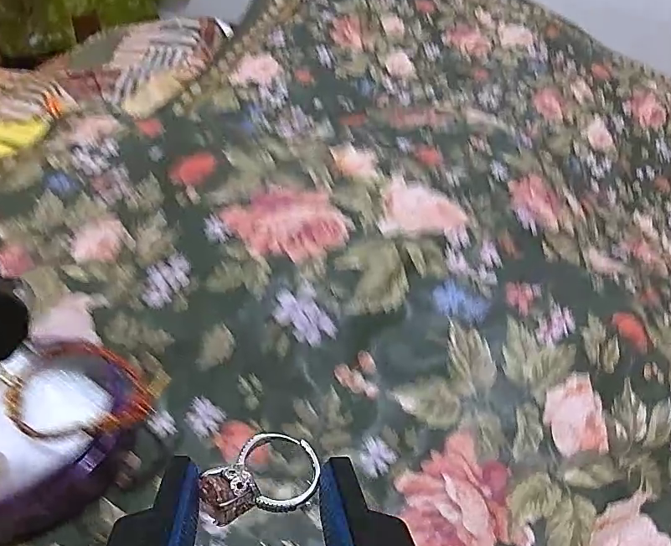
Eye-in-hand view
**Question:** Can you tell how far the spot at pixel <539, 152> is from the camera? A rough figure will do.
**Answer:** roughly 18 in

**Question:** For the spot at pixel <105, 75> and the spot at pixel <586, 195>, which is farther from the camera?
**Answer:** the spot at pixel <105, 75>

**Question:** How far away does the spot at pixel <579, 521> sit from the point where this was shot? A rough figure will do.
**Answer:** roughly 6 in

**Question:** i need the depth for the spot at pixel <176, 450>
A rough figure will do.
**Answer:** roughly 8 in

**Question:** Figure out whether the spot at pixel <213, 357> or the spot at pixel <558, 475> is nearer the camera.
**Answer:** the spot at pixel <558, 475>

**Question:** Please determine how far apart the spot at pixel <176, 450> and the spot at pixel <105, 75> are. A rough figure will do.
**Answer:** roughly 38 in

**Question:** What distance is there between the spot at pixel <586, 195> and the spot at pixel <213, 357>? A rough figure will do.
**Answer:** roughly 17 in

